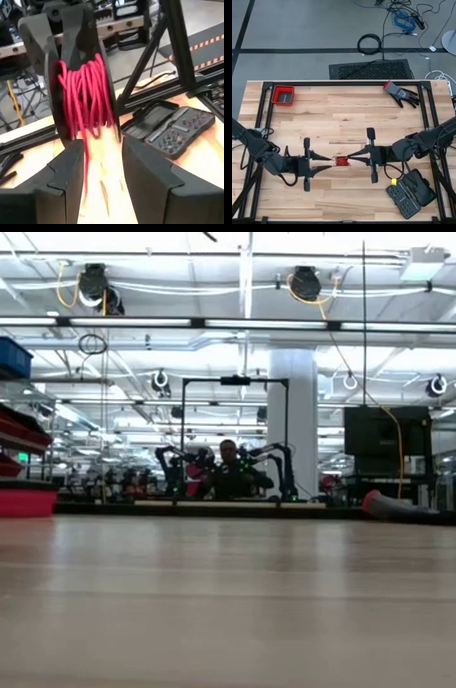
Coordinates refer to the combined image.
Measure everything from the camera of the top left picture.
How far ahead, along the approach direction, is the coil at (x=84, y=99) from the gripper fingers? Approx. 1.1 inches
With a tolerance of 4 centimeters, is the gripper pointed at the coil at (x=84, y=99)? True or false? True
